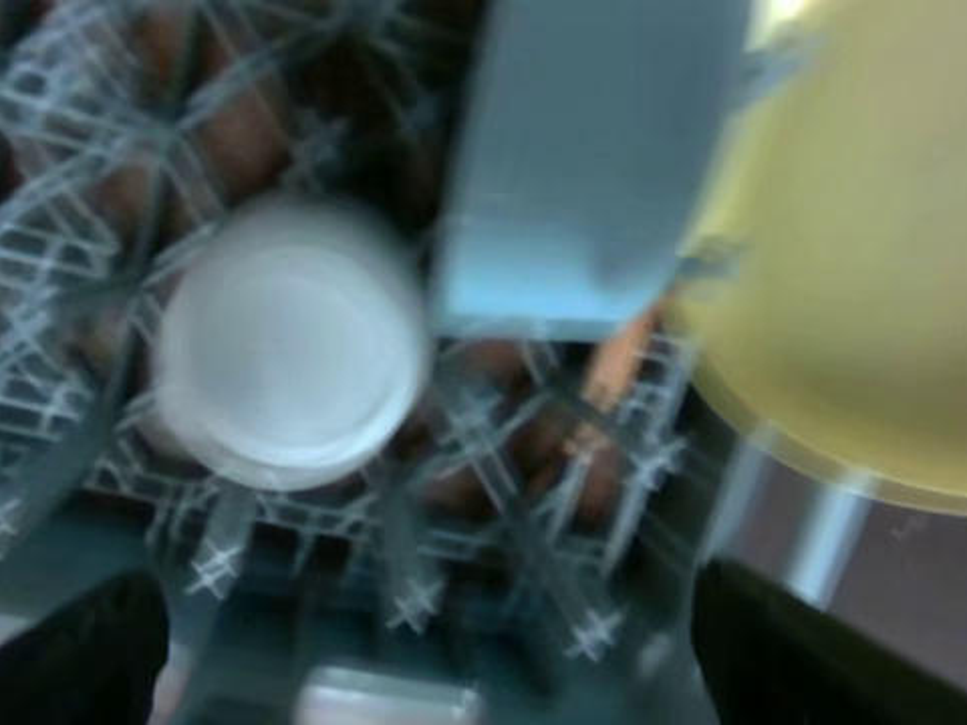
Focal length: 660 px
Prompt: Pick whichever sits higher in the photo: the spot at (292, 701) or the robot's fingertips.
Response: the robot's fingertips

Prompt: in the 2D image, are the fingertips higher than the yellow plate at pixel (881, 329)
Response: no

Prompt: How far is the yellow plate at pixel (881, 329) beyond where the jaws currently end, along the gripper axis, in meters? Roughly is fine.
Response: 0.09 meters

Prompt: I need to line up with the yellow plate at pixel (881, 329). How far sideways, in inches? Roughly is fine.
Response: right 5 inches

